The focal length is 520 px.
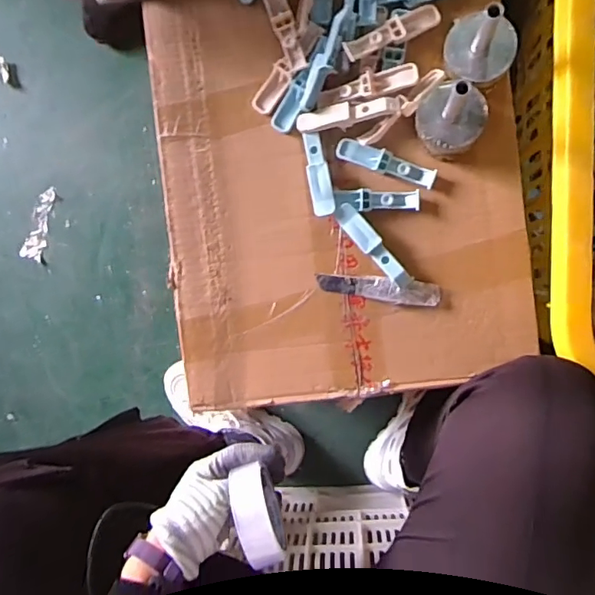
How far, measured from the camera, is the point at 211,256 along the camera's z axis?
0.528m

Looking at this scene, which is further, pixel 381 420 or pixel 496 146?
pixel 381 420

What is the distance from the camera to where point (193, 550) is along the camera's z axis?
499mm

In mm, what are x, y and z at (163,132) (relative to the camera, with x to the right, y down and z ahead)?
(-134, -166, 521)

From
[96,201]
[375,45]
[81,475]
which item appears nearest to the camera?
[375,45]

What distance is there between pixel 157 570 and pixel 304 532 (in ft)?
0.969

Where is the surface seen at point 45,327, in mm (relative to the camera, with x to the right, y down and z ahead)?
(-422, 49, 871)

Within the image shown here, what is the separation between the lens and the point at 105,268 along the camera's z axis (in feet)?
2.811

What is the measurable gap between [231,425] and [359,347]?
1.078 ft

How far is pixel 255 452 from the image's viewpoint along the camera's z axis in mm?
540

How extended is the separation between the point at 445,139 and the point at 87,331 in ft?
2.163

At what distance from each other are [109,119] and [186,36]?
1.259 feet

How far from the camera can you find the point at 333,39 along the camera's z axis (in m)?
0.482

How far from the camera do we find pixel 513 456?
1.314ft

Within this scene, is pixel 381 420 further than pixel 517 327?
Yes

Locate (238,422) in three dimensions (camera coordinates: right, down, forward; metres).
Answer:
(-0.090, 0.189, 0.784)

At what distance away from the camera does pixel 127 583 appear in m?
0.476

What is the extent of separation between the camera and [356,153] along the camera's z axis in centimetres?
50.7

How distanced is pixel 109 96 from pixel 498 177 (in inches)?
25.22

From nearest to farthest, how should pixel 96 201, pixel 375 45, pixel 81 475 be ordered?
1. pixel 375 45
2. pixel 81 475
3. pixel 96 201

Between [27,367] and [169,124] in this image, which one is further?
[27,367]

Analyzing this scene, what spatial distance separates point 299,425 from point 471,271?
46.0 cm

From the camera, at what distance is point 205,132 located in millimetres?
523
